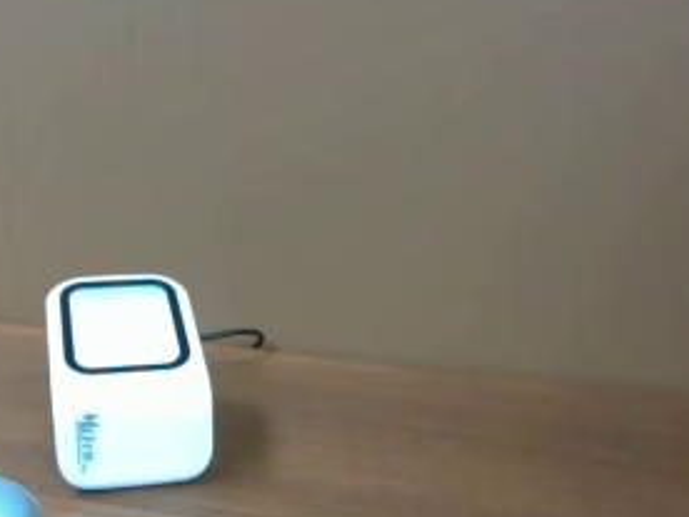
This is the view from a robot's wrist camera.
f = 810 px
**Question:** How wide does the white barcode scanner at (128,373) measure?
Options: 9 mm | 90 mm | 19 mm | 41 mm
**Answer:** 90 mm

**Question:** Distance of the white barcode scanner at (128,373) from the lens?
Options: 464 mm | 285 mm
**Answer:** 464 mm

